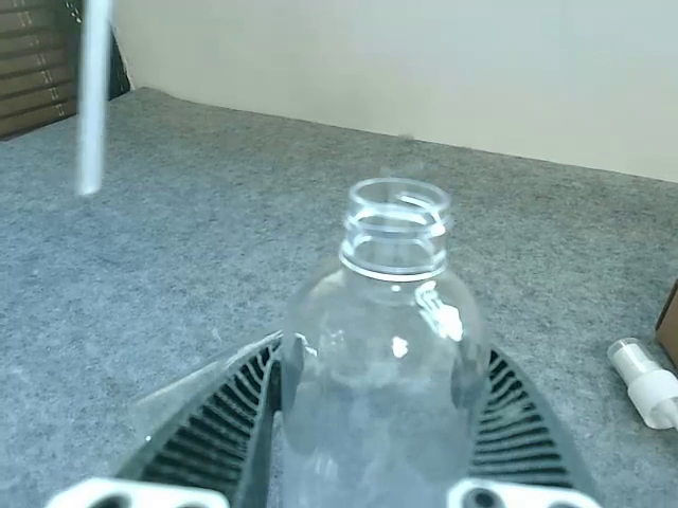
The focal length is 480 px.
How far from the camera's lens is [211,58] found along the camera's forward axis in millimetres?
581

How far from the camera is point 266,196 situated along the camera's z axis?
41.6 centimetres

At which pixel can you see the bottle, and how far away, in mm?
[387, 349], 102 mm

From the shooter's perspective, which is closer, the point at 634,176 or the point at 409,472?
the point at 409,472

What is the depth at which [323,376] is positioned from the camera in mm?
106

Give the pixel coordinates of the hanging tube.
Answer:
(94,94)

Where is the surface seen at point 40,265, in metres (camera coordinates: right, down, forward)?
(-0.230, 0.008, 0.355)

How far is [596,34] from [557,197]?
12.5 cm

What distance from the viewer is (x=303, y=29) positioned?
494 millimetres

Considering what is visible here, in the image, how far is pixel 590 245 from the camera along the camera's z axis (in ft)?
1.082

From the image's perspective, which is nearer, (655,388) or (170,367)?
(655,388)

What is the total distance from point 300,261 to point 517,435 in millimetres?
257

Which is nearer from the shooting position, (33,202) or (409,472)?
(409,472)

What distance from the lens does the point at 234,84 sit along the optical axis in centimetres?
58.3

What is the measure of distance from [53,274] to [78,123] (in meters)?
0.328

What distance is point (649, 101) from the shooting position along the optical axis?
0.367m

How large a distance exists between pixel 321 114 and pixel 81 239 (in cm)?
28.0

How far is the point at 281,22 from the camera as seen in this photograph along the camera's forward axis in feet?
1.654

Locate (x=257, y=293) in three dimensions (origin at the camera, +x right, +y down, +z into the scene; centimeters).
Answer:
(-6.1, 2.6, 31.3)
